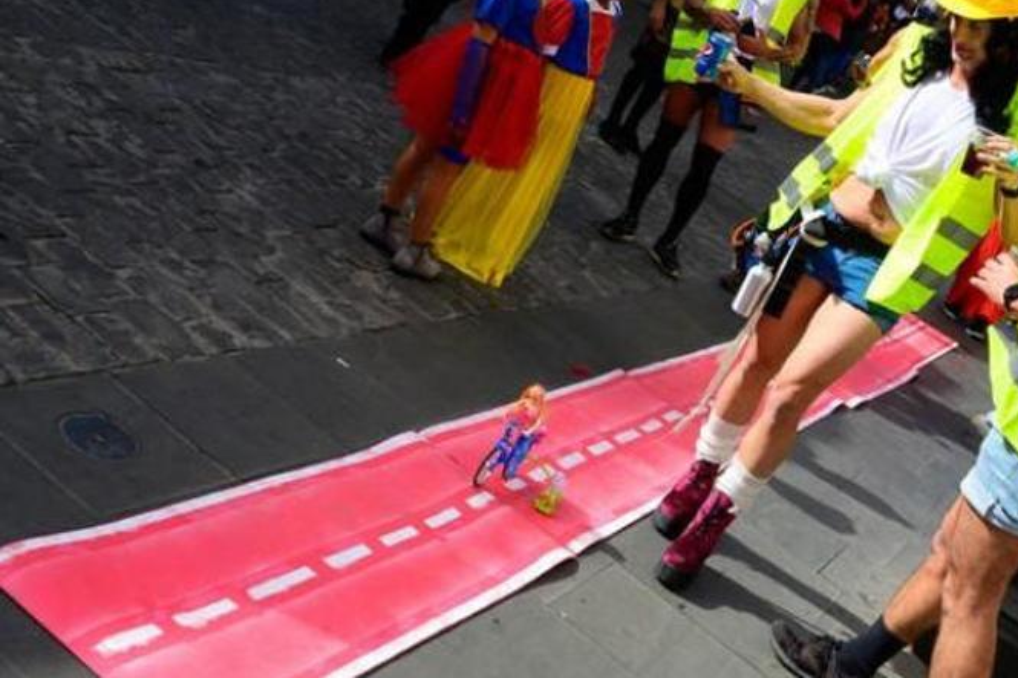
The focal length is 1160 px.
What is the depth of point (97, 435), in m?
3.15
